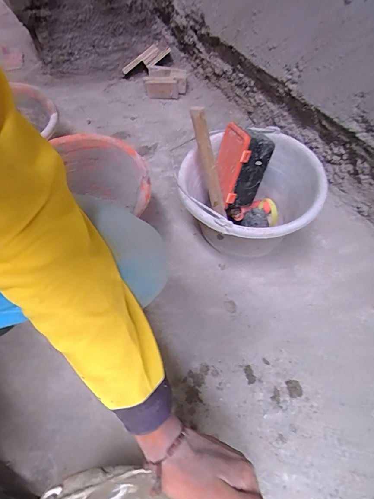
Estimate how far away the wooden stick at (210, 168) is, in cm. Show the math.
Edge pixels: (196, 107), (218, 213)
True span ≈ 17.4 cm
Span in pixels = √((218 − 196)² + (213 − 107)²) = 108 px
Focal length ≈ 310 px
Distance = focal length × true span / span in pixels = 310 × 17.4 / 108 = 49.9 cm
